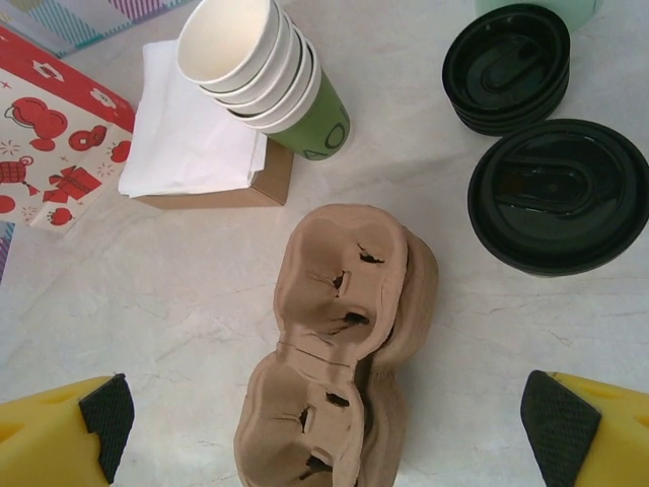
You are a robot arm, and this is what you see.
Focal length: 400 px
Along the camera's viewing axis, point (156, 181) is 45 cm out.
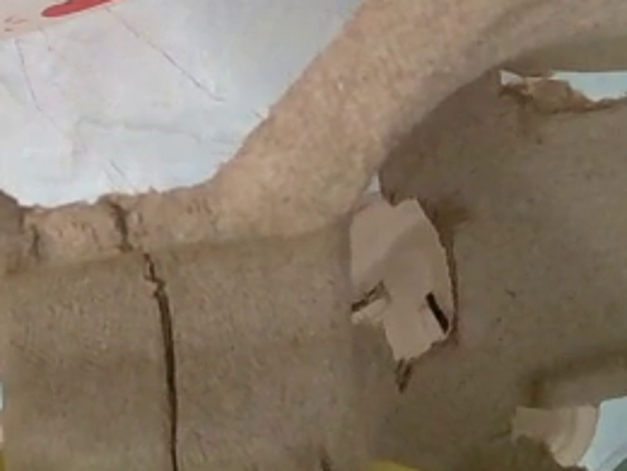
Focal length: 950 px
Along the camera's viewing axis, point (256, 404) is 8 cm out.
